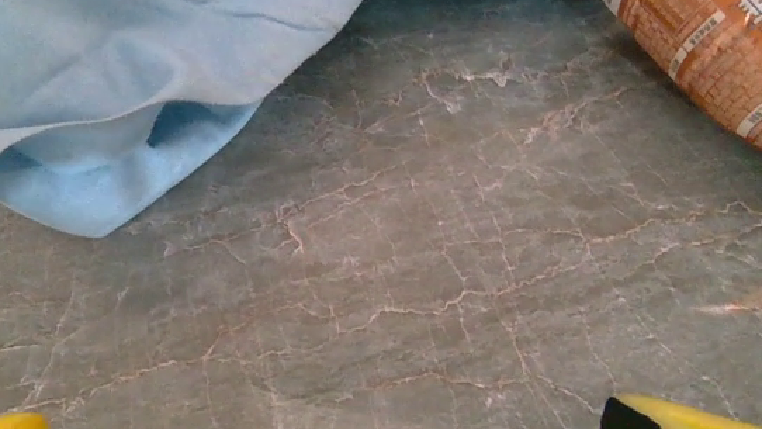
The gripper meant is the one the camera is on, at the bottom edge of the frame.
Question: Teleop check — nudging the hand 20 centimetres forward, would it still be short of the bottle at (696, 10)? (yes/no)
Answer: No.

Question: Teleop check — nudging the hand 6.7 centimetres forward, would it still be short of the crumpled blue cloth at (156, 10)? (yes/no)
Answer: Yes.

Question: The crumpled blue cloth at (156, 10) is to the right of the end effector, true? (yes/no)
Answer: No.

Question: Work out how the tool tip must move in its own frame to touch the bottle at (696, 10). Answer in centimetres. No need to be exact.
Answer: It's 12 centimetres to the right, 6 centimetres up and 12 centimetres forward.

